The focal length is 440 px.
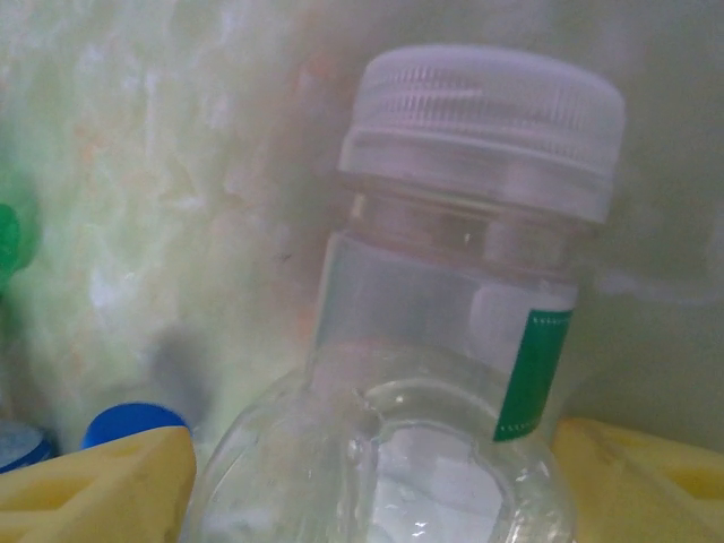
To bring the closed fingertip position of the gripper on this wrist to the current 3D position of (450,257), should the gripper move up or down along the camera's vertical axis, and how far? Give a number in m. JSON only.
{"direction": "up", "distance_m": 0.040}

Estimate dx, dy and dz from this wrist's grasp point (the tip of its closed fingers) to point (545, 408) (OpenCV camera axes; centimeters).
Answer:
(3.7, -0.7, 0.1)

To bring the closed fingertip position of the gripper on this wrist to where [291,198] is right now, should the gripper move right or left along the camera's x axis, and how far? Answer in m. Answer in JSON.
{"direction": "left", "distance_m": 0.022}

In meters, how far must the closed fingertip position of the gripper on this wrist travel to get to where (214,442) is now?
0.08

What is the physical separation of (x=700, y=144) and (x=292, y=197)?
0.09 meters

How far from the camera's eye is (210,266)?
5.63 inches

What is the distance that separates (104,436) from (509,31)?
14.7 centimetres

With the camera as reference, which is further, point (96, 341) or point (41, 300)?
point (41, 300)

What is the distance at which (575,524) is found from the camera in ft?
0.28

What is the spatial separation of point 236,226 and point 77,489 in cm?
8.2

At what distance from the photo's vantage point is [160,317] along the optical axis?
0.16 m

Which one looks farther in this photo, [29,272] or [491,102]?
[29,272]

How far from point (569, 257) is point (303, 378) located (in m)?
0.07

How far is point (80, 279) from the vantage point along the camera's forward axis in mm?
185

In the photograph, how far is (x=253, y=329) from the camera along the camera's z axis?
0.445 feet

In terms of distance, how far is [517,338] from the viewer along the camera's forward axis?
0.09 m

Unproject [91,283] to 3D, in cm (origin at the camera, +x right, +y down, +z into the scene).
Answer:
(-11.4, 0.5, 18.1)

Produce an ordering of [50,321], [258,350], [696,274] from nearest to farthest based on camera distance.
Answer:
1. [696,274]
2. [258,350]
3. [50,321]

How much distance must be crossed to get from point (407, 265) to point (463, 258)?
1.2 cm

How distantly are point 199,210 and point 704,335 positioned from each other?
13.5 cm

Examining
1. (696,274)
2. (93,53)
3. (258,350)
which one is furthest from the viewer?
(93,53)

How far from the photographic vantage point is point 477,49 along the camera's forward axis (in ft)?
0.30

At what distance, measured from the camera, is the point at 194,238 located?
0.15 metres

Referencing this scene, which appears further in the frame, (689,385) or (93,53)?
(93,53)

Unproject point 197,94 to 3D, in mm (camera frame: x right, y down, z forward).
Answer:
(-53, -56, 139)

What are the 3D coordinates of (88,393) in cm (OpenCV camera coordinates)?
(-12.1, 5.3, 19.1)

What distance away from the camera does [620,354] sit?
0.280 feet
